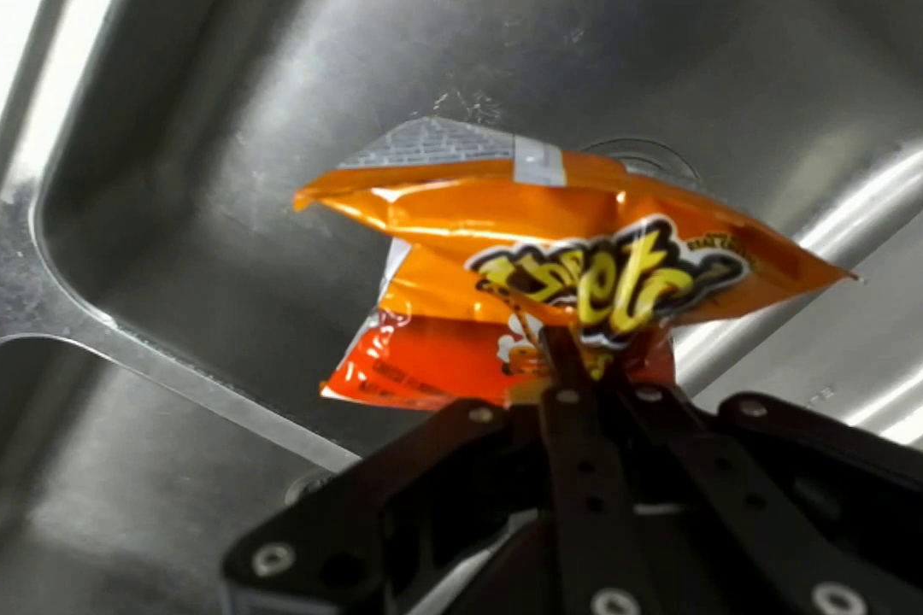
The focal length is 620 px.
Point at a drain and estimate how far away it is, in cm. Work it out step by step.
Position in the image: (642, 152)
Edge pixels: (595, 144), (694, 171)
Span in pixels = √((694 - 595)² + (171 - 144)²) = 103 px
Real span ≈ 6.9 cm
Distance from the camera = focal length × real span / span in pixels = 620 × 6.9 / 103 = 41.5 cm
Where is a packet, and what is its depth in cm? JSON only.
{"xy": [546, 240], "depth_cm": 13.4}
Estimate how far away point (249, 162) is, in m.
0.412
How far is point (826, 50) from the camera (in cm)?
36.1
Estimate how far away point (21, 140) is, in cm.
28.0
